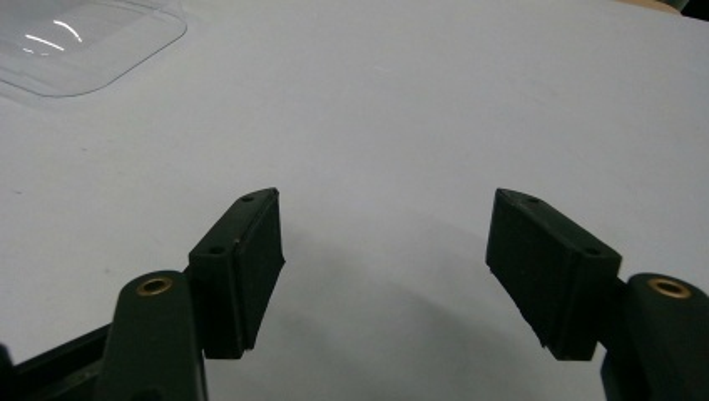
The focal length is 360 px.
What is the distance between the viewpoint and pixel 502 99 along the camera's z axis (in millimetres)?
196

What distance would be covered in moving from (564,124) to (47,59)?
26.8 cm

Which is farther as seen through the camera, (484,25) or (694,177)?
(484,25)

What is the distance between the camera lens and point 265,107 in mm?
175

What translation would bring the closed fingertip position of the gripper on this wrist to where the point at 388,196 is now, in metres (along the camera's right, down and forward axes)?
(0.005, -0.008, 0.034)

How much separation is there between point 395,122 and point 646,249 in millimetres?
116

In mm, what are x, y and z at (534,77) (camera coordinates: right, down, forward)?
(106, -72, 213)

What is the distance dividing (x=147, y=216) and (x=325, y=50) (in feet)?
0.45

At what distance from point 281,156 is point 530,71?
0.531ft

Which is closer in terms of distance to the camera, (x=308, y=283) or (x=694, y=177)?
(x=308, y=283)

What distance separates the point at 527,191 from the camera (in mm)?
155

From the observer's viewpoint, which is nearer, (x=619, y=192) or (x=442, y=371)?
(x=442, y=371)

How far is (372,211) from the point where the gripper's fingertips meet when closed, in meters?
0.03

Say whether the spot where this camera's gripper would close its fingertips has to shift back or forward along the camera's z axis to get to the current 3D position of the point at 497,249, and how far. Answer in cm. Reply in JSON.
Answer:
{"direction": "back", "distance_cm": 1.9}

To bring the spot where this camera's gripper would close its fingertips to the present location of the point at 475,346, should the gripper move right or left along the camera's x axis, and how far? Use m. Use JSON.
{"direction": "right", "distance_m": 0.029}

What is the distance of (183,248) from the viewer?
0.12 metres

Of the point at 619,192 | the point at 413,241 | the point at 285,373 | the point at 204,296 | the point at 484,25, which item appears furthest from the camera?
the point at 484,25

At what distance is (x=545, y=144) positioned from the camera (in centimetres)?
17.6

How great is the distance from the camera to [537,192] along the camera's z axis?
0.15m

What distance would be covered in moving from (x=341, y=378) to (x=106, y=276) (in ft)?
0.27

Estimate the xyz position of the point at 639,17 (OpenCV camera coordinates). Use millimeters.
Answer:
(223, -143, 281)

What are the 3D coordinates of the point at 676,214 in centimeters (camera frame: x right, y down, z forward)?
(13.8, 0.6, 15.4)

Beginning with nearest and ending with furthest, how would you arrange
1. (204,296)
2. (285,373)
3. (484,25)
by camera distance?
(204,296) → (285,373) → (484,25)

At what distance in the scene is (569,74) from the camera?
0.22m

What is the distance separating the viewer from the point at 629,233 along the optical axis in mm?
146

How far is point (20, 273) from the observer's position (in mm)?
114
